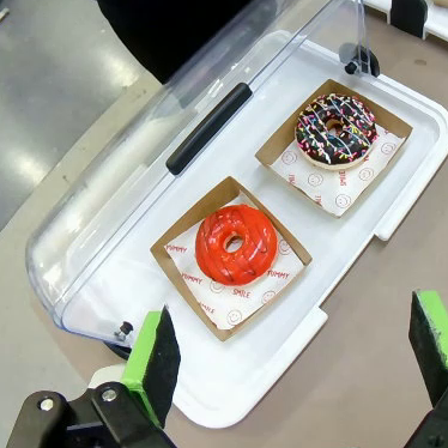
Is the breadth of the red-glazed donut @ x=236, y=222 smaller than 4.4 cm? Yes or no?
No.
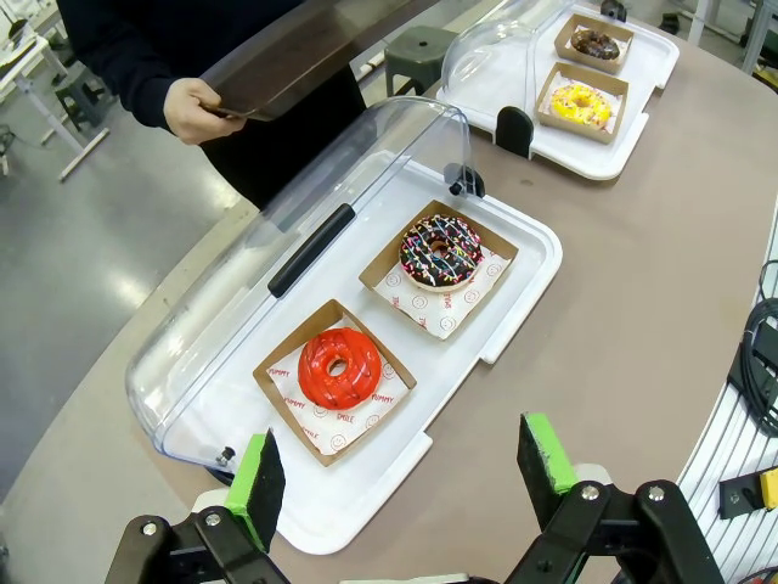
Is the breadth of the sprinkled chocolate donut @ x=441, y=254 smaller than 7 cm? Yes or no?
No.
